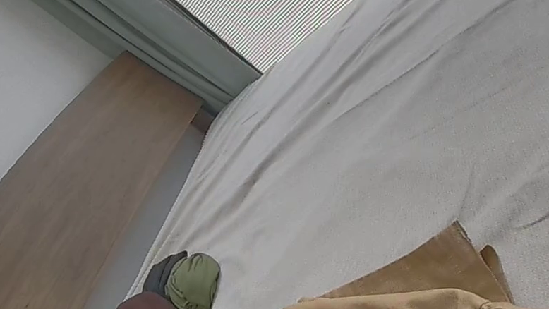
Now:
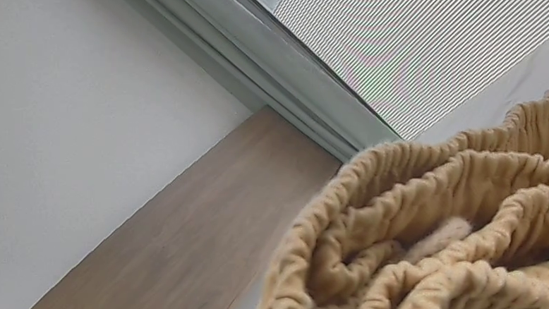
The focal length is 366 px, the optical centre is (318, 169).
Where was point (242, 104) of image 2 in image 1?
[101, 51]
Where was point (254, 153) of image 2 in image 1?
[117, 98]
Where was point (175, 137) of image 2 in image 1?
[38, 92]
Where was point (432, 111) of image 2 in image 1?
[286, 44]
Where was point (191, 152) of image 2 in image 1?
[55, 105]
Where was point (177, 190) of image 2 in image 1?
[46, 144]
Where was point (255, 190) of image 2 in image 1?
[122, 135]
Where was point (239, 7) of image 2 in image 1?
out of view
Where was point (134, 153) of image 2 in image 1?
out of view
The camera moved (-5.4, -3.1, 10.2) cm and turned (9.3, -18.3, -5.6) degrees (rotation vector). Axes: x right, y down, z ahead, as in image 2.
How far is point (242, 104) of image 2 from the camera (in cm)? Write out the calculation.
In image 1: (101, 51)
Lens distortion: too large to triangulate
Depth by eye ≈ 148.8 cm
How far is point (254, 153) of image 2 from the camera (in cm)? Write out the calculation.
In image 1: (117, 98)
Lens distortion: too large to triangulate
Depth by eye ≈ 131.4 cm
